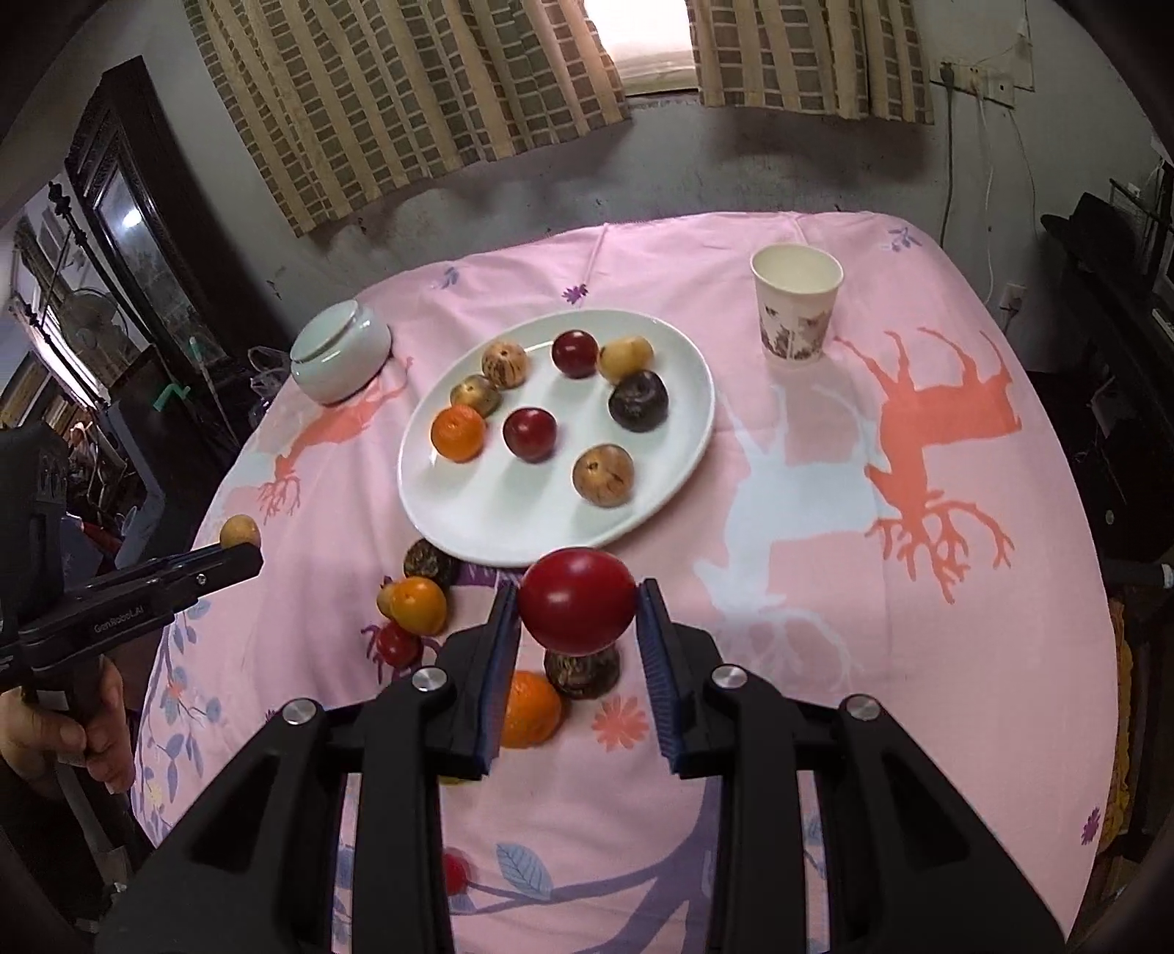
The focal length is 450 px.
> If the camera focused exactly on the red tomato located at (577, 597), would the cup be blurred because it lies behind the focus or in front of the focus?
Behind the focus
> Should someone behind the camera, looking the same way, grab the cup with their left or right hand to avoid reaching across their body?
Right
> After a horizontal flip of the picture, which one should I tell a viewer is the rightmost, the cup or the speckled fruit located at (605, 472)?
The speckled fruit
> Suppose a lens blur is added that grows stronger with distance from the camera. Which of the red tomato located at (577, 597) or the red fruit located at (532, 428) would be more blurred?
The red fruit
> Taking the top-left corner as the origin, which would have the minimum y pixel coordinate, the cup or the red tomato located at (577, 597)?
The cup
